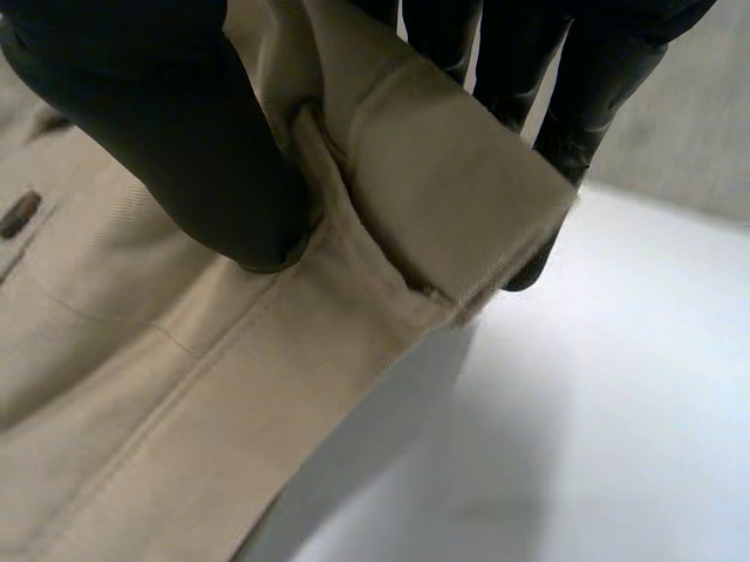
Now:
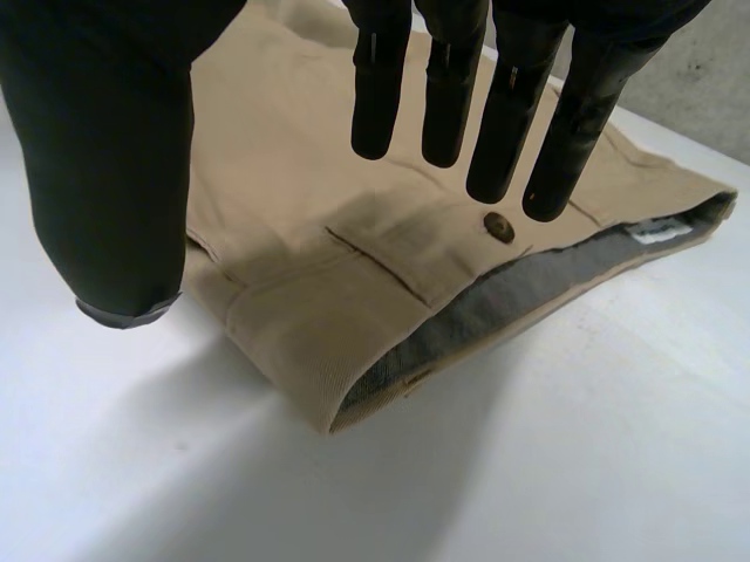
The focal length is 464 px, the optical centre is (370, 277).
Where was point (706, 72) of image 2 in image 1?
[651, 133]
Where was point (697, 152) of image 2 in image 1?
[664, 223]
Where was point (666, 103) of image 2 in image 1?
[617, 170]
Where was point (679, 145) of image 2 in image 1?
[641, 218]
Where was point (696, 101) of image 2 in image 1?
[649, 164]
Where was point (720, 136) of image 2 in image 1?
[684, 198]
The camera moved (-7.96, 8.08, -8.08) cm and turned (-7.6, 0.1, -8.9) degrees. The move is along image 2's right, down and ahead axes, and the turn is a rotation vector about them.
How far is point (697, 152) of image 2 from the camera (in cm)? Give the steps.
In image 1: (664, 223)
Lens distortion: small
Without the rotation = (664, 223) rotated by (7.6, -0.1, 8.9) degrees = (678, 207)
Disparity in y = 207 - 152 = 55 px
Pixels from centre = 207 - 277 = -70 px
Depth = (focal length · move down - pixels from centre · move ahead) / disparity = (464 · 8.08 - (-70) · (-8.08)) / 55 = (3749.12 - 565.6) / 55 = 3183.52 / 55 = 57.9 cm
